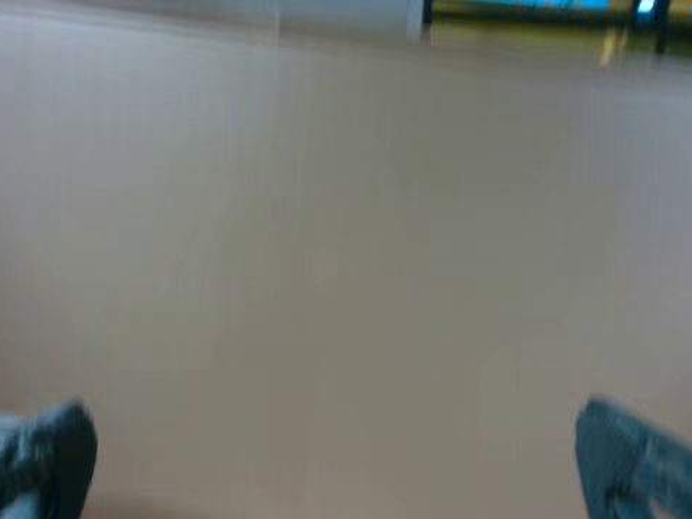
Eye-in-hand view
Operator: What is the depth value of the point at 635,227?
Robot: 25.4 inches
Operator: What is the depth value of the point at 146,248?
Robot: 24.9 inches
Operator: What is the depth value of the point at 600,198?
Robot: 25.1 inches
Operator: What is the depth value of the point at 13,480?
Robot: 2.8 inches
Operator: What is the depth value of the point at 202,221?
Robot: 24.8 inches
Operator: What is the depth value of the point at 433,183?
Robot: 24.9 inches
